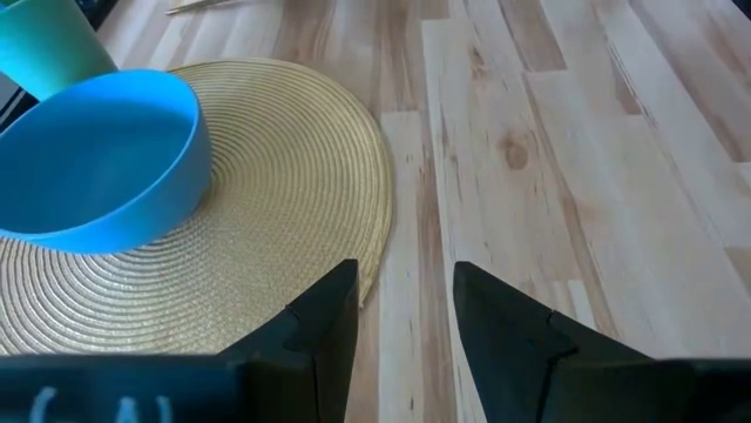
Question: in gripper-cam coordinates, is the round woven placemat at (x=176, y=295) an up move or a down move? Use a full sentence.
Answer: Seen from the hand camera, aiming at the round woven placemat at (x=176, y=295) calls for a shift down.

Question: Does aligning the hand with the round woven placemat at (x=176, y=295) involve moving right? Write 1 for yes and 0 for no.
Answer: 0

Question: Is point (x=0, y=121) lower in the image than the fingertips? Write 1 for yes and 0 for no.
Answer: 0.

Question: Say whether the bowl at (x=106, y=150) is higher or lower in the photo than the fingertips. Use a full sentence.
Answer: In the photo, the bowl at (x=106, y=150) appears higher than the fingertips.

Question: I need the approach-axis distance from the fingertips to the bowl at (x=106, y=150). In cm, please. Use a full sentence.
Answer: The bowl at (x=106, y=150) lies ahead of the gripper tips, along the gripper axis, by 21 cm.

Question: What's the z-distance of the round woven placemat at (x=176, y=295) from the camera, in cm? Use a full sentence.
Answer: From the viewpoint of this photo, the round woven placemat at (x=176, y=295) is 26 cm away.

